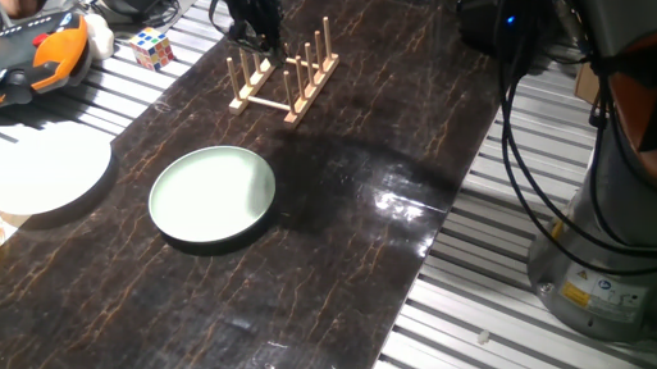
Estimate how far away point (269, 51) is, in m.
0.804
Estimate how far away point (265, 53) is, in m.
0.808
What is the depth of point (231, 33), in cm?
73.8
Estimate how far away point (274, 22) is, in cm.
79.9
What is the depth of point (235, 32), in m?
0.737
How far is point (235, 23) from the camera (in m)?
0.738
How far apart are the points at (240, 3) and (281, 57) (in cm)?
10.9
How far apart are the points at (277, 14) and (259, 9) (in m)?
0.060
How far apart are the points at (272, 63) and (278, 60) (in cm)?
1.0
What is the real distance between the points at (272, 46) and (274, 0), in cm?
6.3
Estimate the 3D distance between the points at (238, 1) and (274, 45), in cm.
9.1
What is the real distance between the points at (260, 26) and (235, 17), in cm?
4.7
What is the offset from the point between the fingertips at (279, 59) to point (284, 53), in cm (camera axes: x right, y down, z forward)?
0.8, -0.8, -0.5
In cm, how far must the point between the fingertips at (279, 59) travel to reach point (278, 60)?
1.8
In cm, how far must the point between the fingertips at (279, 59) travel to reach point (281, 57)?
1.9
